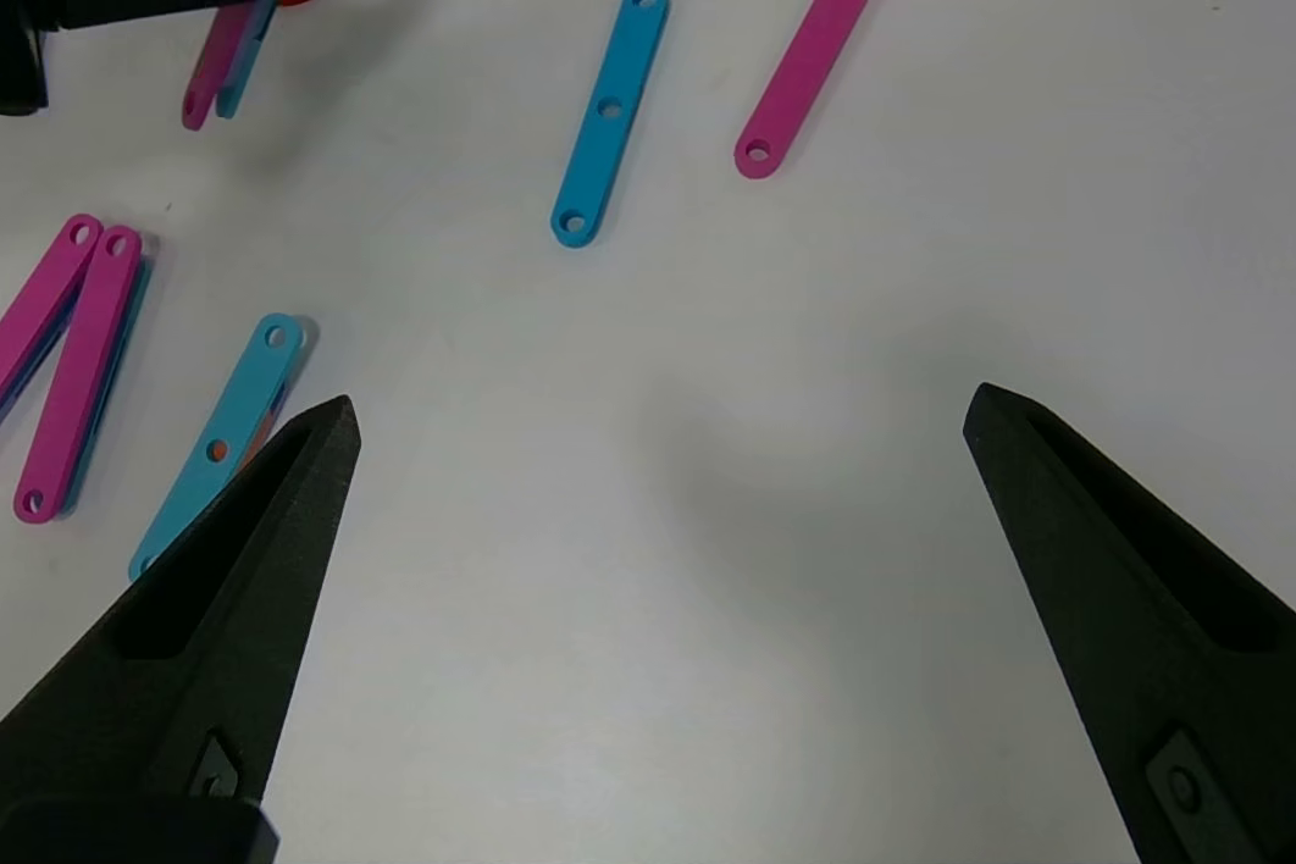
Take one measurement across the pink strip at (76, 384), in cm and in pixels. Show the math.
Physical size: about 12.9 cm
Endpoints: (33, 522), (127, 228)
Size in pixels = sqrt((127 - 33)^2 + (522 - 228)^2) = 309 px
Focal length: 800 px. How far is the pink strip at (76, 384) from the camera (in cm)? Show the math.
Distance = focal length * physical size / size in pixels = 800 * 12.9 / 309 = 33.4 cm
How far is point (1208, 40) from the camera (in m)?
0.289
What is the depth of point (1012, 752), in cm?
25.2
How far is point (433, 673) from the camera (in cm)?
28.9
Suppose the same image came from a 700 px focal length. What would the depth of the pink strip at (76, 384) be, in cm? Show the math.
Distance = focal length * physical size / size in pixels = 700 * 12.9 / 309 = 29.2 cm
